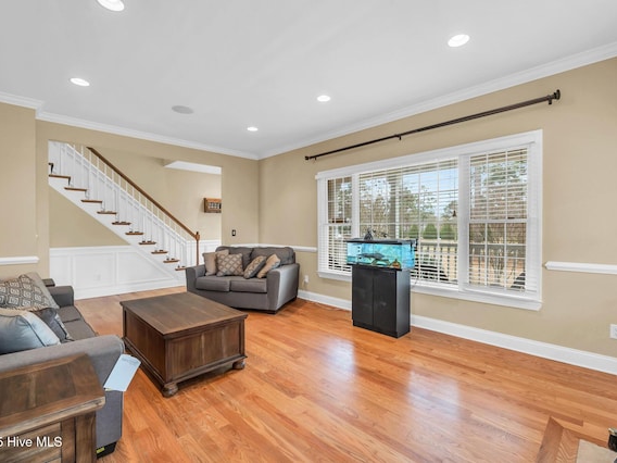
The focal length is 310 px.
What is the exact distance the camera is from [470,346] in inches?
124

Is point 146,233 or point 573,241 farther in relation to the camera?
point 146,233

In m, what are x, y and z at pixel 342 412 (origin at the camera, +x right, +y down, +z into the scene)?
(0.23, 1.20, 2.08)

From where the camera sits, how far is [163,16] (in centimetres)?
211

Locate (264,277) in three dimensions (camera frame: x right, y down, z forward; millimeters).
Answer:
(-646, 678, 4602)

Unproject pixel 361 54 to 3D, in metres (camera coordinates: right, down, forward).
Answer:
(0.43, -1.46, 2.58)

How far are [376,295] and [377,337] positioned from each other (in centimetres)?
47

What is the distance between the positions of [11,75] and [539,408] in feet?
16.9

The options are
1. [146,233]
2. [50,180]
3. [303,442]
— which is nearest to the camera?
[303,442]

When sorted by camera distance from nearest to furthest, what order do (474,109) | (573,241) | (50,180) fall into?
(573,241), (474,109), (50,180)

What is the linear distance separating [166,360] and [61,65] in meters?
2.69

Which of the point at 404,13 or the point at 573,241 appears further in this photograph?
the point at 573,241

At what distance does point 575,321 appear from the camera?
8.82ft

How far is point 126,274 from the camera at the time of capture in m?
5.86

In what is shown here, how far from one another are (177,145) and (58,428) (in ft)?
15.4

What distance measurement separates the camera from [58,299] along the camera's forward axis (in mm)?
3082

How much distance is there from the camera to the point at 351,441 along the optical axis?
181 cm

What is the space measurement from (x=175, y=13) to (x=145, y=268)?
5.09 m

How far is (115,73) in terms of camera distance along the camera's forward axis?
288cm

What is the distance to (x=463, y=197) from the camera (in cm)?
331

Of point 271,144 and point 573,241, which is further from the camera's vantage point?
point 271,144

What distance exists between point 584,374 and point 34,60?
528cm

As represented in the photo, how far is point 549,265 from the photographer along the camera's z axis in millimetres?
2780
